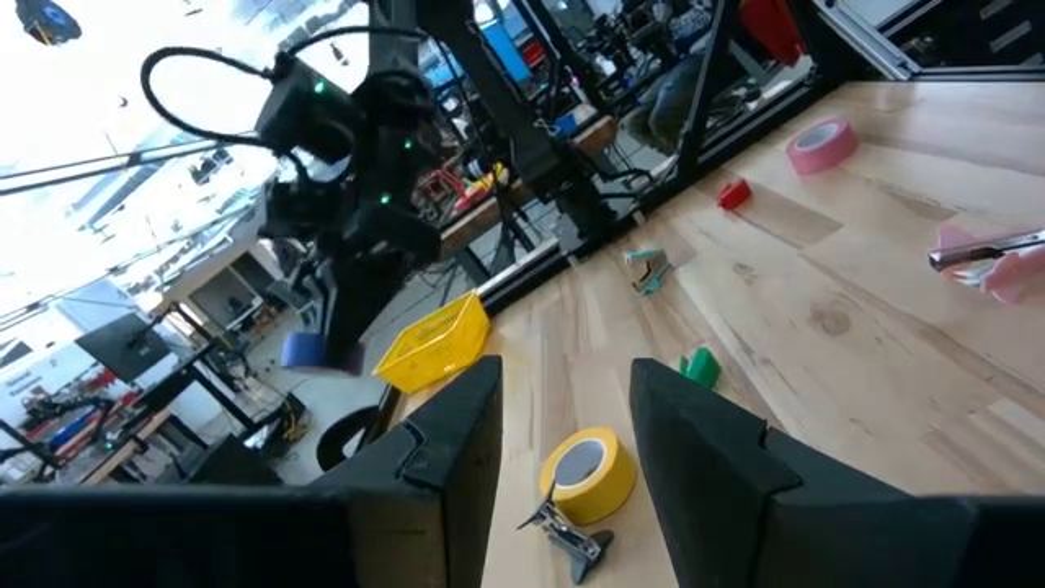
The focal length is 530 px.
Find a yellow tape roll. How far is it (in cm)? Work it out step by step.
Location: (590, 464)
Edge pixels: (558, 507), (619, 446)
Apparent size = √((619 - 558)² + (507 - 446)²) = 86 px
Actual size ≈ 5.5 cm
Distance = focal length · actual size / apparent size = 530 · 5.5 / 86 = 33.9 cm
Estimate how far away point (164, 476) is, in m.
3.319
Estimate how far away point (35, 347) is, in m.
3.336
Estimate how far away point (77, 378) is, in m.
3.335
